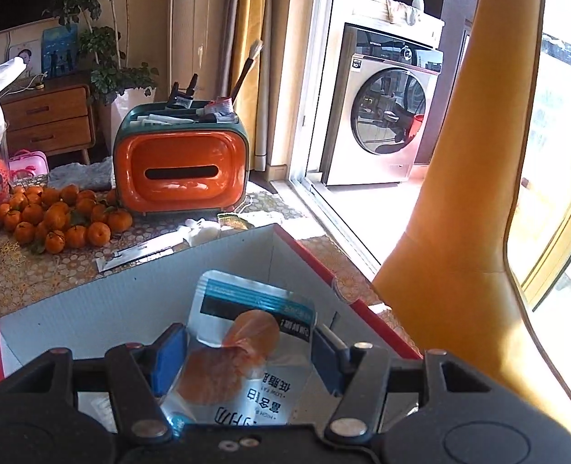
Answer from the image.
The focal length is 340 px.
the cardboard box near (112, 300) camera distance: 25.4 cm.
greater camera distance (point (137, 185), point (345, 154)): Point (345, 154).
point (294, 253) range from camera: 31.0 cm.
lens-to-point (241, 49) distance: 120.7 cm.
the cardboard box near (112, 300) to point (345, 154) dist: 153.4 cm.
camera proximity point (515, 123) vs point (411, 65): Point (515, 123).
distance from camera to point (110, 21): 123.6 cm.
